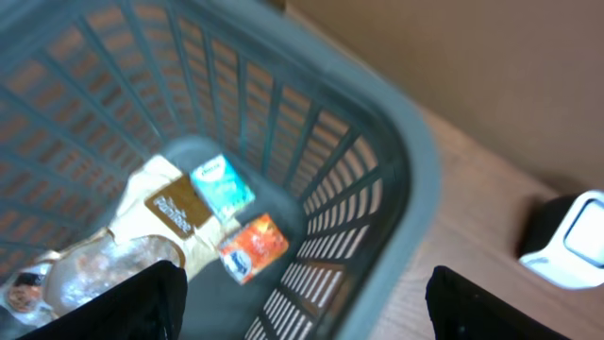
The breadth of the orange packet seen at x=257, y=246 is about 0.05 m.
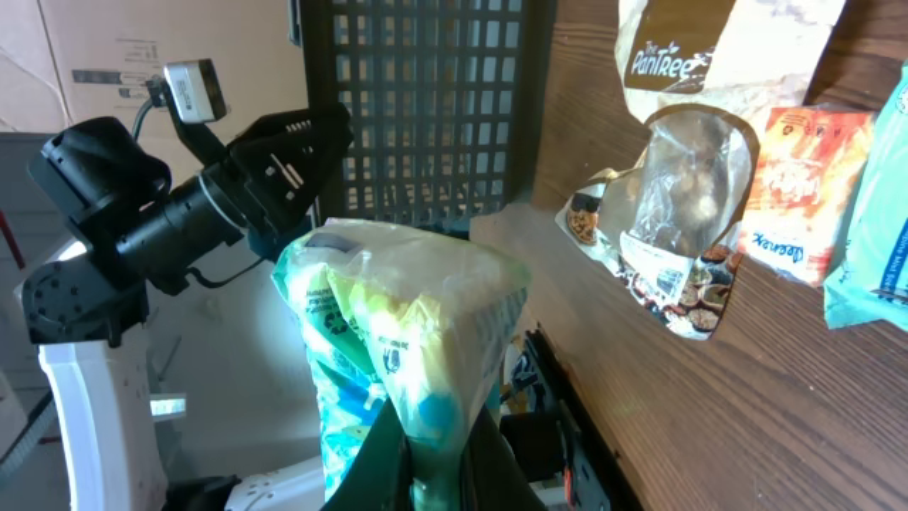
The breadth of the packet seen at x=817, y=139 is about 0.04 m.
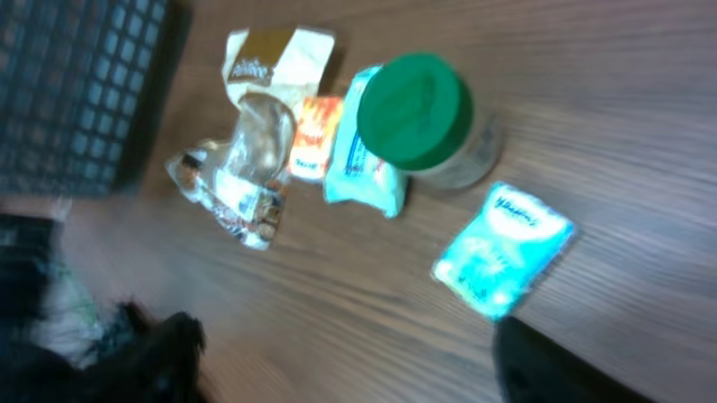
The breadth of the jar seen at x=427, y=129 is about 0.06 m.
